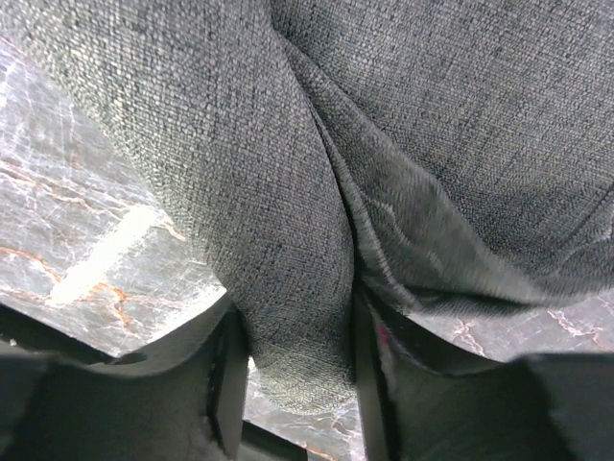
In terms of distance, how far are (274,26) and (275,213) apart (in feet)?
0.164

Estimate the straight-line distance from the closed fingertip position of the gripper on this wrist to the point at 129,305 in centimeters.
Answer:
7.6

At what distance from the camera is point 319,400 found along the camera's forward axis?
13.8 cm

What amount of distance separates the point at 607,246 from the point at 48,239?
0.214 m

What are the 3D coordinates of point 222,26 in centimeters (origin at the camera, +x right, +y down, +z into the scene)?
(-1.9, -4.6, 8.3)

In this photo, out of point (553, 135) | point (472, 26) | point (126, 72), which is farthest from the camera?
point (553, 135)

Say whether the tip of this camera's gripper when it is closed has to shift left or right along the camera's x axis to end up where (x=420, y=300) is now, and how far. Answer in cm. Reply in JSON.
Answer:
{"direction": "right", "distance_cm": 4.7}

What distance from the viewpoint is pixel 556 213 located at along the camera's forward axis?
140 mm

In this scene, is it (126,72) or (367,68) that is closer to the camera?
(126,72)

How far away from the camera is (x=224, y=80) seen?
8.7 centimetres

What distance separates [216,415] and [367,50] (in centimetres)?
9.9

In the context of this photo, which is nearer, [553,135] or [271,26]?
[271,26]

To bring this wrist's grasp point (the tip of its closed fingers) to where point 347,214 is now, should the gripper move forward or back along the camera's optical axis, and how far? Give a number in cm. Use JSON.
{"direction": "back", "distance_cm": 2.5}

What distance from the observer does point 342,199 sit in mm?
120

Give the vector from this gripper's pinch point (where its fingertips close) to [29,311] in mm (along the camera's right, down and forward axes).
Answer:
(-117, 14, 11)

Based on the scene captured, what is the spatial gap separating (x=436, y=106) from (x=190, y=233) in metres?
0.084

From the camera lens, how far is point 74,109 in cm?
10.9

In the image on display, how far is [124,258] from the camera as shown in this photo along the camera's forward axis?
145mm

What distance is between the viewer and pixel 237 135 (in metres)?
0.092

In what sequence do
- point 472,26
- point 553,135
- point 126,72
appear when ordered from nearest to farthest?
point 126,72, point 472,26, point 553,135

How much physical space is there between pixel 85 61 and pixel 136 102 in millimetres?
12

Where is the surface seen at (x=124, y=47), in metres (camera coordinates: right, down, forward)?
(-0.038, -0.038, 0.078)

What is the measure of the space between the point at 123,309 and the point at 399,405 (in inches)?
5.42

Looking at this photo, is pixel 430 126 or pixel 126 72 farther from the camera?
pixel 430 126

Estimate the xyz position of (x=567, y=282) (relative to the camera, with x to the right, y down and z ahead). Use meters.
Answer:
(0.102, 0.020, 0.144)

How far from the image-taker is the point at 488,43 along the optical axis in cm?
10.6

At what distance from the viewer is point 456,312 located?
148 mm
